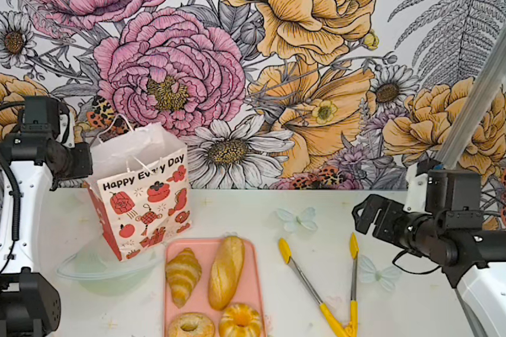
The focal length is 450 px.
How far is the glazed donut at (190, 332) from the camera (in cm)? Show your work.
Real size ≈ 9.7 cm
Opposite edges: (167, 332), (214, 332)
Apparent size = 214 − 167 = 47 px
Distance = focal length × real size / apparent size = 450 × 9.7 / 47 = 92.9 cm
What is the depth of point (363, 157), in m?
1.196
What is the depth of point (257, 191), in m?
1.273
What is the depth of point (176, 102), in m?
1.059
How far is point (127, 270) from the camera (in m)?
1.080
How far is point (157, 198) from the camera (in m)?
0.998
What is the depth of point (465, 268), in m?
0.538
